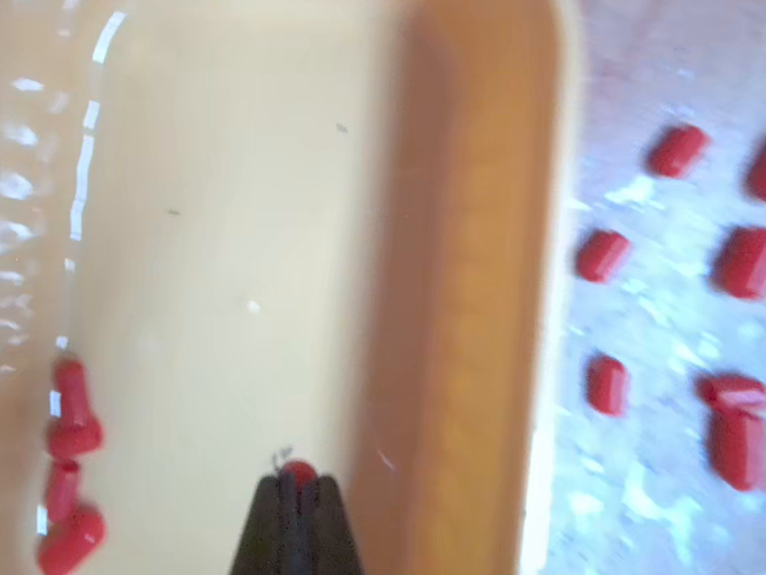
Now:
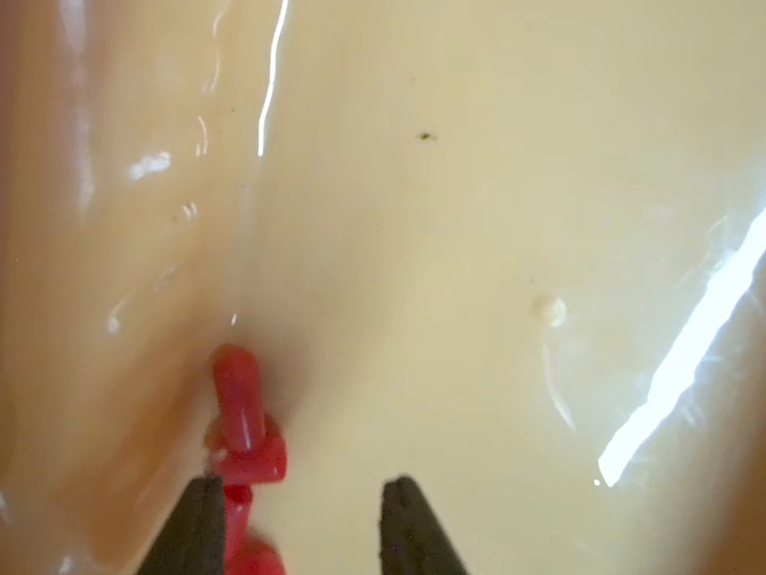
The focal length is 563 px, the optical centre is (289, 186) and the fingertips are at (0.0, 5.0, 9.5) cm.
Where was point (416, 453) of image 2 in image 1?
[190, 408]
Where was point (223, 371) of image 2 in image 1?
[61, 377]
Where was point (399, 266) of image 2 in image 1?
[167, 291]
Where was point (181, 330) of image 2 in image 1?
[29, 353]
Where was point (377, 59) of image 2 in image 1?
[145, 173]
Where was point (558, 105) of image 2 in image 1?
[239, 190]
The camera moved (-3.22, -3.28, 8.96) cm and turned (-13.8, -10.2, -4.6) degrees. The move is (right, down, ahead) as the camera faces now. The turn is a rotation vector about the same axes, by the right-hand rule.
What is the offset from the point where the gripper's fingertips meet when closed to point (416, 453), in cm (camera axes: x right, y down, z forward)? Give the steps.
Same point in image 1: (190, 408)
Lens distortion: small
Without the rotation = (190, 408) rotated by (13.8, 10.2, 4.6) degrees = (284, 256)
Parallax in y = 256 − 453 = -197 px
Pixels from centre = 256 − 186 = 70 px
Depth = (focal length × move down − pixels from centre × move ahead) ÷ parallax = (563 × (-3.28) − 70 × 8.96) ÷ (-197) = (-1846.64 − 627.2) ÷ (-197) = -2473.84 ÷ (-197) = 12.6 cm
Right of the camera ≈ 2.8 cm
Down from the camera ≈ 5.6 cm
From the fingertips = (right, down, depth) − fingertips = (2.8, 5.6, 12.6) − (0.0, 5.0, 9.5) = (2.8, 0.6, 3.1) cm
Between the fingers? no
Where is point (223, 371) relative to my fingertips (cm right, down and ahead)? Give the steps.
Same point in image 1: (61, 377)
Lens distortion: small
Without the rotation = (61, 377) rotated by (13.8, 10.2, 4.6) degrees = (171, 215)
Parallax in y = 215 − 371 = -156 px
Pixels from centre = 215 − 186 = 29 px
Depth = (focal length × move down − pixels from centre × move ahead) ÷ parallax = (563 × (-3.28) − 29 × 8.96) ÷ (-156) = (-1846.64 − 259.84) ÷ (-156) = -2106.48 ÷ (-156) = 13.5 cm
Right of the camera ≈ -1.6 cm
Down from the camera ≈ 4.1 cm
From the fingertips = (right, down, depth) − fingertips = (-1.6, 4.1, 13.5) − (0.0, 5.0, 9.5) = (-1.6, -0.9, 4.0) cm
Between the fingers? no
